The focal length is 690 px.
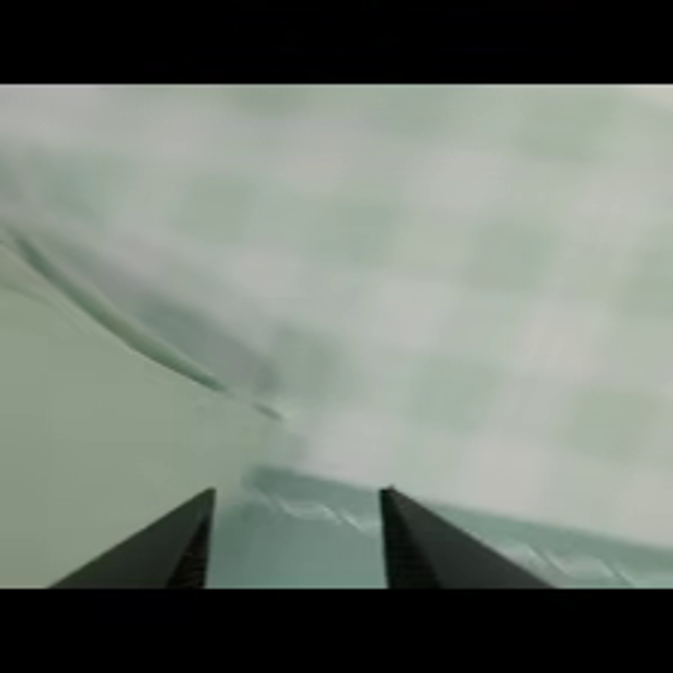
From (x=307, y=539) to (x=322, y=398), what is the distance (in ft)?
0.240

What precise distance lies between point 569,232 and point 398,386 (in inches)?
4.49

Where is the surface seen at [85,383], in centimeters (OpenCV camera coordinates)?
(-11.5, 0.4, 38.4)

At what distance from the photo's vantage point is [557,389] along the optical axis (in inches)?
13.32

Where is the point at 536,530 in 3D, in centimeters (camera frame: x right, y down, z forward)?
(11.9, 7.6, 33.6)

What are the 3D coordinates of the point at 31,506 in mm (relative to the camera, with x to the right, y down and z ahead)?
(-145, 73, 383)

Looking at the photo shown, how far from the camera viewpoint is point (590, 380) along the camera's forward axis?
0.336m

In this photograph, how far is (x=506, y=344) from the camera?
0.345 metres

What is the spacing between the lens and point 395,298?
0.357m

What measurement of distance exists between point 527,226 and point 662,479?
13.8 centimetres

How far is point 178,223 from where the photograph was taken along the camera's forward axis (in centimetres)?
38.2

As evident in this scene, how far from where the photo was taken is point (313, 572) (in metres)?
0.350

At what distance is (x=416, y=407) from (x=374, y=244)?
8.8cm

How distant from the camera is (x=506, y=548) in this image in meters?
0.339

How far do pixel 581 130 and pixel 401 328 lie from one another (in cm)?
13.5

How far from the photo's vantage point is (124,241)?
0.386 metres

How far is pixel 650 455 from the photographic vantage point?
1.080ft

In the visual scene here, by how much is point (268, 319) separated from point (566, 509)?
0.579ft
